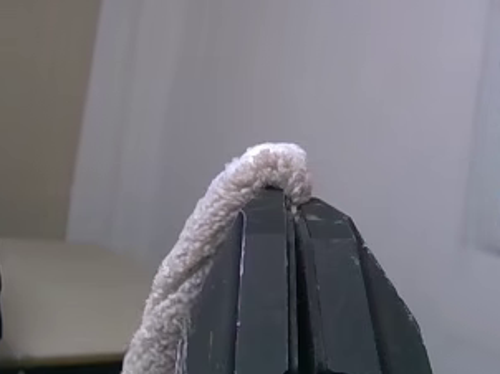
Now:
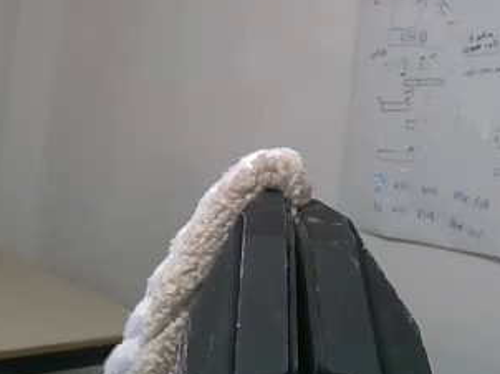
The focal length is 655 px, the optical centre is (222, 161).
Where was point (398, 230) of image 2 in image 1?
out of view
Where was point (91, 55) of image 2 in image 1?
[209, 66]
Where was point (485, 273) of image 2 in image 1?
out of view
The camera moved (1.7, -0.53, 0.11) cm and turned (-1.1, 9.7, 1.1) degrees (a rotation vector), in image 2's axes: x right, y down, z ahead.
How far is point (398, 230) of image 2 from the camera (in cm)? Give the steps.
Match in image 1: out of view, so can't triangulate
Depth ≈ 155.7 cm
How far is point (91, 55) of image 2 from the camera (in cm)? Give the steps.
Match in image 1: (209, 66)
Lens distortion: small
Corrected for the turn = (209, 66) rotated by (1.1, -9.7, -1.1) degrees = (94, 53)
Disparity in x = 94 − 91 = 3 px, too small to triangulate
Depth ≈ 255.1 cm
